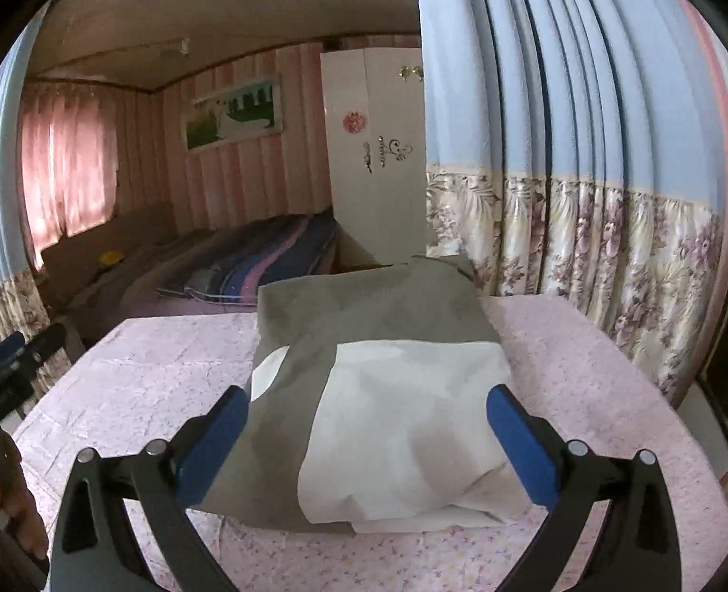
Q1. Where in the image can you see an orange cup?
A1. I don't see any orange cup in this image.

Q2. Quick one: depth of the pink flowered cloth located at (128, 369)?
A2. Around 38cm.

